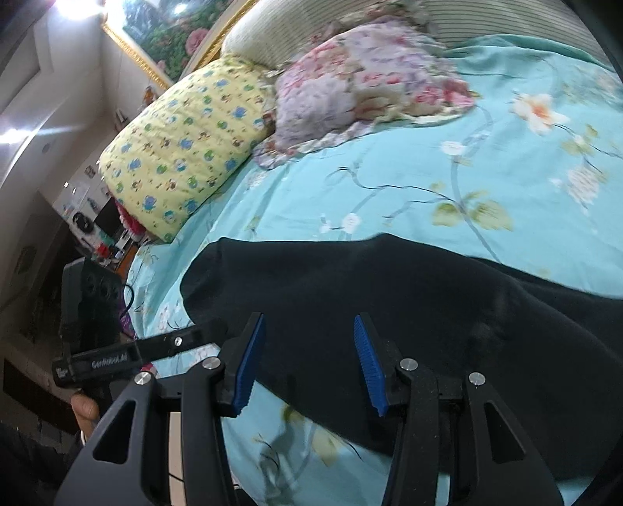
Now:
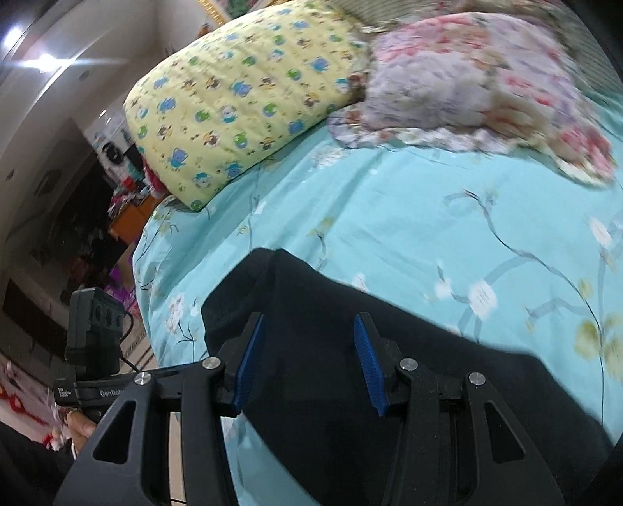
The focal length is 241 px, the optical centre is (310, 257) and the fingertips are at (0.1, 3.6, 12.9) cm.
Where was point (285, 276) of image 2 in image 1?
[228, 251]
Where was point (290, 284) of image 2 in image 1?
[229, 252]
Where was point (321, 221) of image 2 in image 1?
[251, 219]
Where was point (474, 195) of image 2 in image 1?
[344, 168]
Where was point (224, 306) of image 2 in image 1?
[193, 280]
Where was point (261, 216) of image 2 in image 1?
[215, 231]
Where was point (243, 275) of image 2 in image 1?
[202, 259]
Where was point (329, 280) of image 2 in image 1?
[255, 242]
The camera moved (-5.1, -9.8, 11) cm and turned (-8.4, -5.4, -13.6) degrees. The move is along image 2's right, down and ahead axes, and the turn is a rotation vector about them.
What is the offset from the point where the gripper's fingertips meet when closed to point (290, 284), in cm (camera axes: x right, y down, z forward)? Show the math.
Match in image 1: (229, 252)
Lens distortion: small
Without the rotation = (229, 252) rotated by (8.4, 5.4, 13.6) degrees = (260, 201)
Disparity in y = 201 - 284 = -83 px
Pixels from centre = 201 - 257 = -56 px
Depth = (focal length × move down - pixels from centre × move ahead) / disparity = (241 × (-9.8) - (-56) × 11) / (-83) = (-2361.8 - (-616)) / (-83) = -1745.8 / (-83) = 21.0 cm
Right of the camera = (x - centre x) × depth / focal length = (290 - 310) × 21.0 / 241 = -1.7 cm
Down from the camera = (y - centre y) × depth / focal length = (284 - 257) × 21.0 / 241 = 2.4 cm
Offset = (right, down, depth) - fingertips = (-1.7, 2.4, 21.0) - (0.1, 3.6, 12.9) = (-1.8, -1.2, 8.1) cm
Between the fingers? no
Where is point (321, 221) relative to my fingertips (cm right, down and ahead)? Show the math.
Match in image 1: (251, 219)
Lens distortion: small
Without the rotation = (251, 219) rotated by (8.4, 5.4, 13.6) degrees = (288, 172)
Disparity in y = 172 - 221 = -49 px
Pixels from centre = 172 - 257 = -85 px
Depth = (focal length × move down - pixels from centre × move ahead) / disparity = (241 × (-9.8) - (-85) × 11) / (-49) = (-2361.8 - (-935)) / (-49) = -1426.8 / (-49) = 29.1 cm
Right of the camera ≈ 1.3 cm
Down from the camera ≈ -4.5 cm
Offset = (right, down, depth) - fingertips = (1.3, -4.5, 29.1) - (0.1, 3.6, 12.9) = (1.2, -8.1, 16.2) cm
Between the fingers? no
